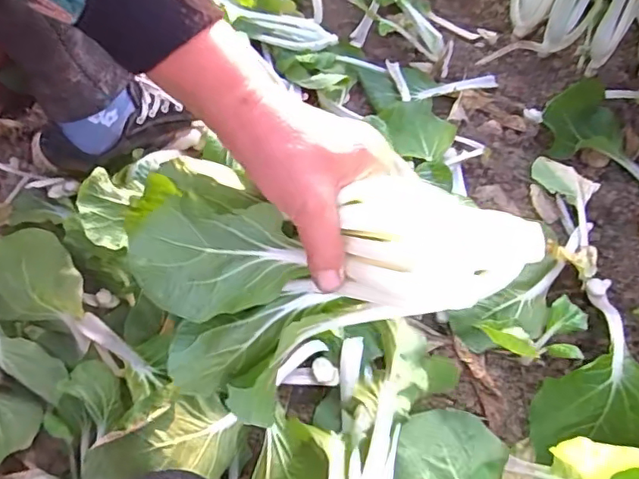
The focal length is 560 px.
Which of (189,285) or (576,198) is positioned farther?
(576,198)

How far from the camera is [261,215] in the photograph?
33.8cm

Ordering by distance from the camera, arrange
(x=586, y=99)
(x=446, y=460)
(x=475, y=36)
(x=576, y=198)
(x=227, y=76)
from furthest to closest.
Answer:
(x=475, y=36), (x=586, y=99), (x=576, y=198), (x=446, y=460), (x=227, y=76)

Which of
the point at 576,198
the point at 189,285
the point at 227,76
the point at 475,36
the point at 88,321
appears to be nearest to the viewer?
the point at 227,76

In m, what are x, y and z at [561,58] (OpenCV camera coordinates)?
(0.332, -0.248, 0.769)

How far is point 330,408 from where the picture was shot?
1.781ft

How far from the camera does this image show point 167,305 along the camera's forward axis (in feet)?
1.110

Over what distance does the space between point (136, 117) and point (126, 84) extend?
4.2 cm

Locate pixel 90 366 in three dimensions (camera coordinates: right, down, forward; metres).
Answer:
(-0.202, 0.112, 0.494)

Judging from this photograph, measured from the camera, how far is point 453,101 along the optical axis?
71.4 cm

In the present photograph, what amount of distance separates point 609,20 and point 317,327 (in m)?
0.611

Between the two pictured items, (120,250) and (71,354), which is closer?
(120,250)

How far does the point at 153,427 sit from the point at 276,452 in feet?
0.335

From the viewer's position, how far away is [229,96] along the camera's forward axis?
292 mm

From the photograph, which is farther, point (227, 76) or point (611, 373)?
point (611, 373)

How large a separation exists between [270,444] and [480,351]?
23.9 cm

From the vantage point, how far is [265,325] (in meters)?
0.360

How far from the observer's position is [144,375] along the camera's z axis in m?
0.491

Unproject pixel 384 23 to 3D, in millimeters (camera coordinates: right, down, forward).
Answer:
(82, -270, 703)

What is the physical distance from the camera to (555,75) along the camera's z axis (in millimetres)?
759

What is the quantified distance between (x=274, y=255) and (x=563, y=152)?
1.619 feet

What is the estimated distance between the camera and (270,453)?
1.526ft

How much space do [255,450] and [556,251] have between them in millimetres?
358
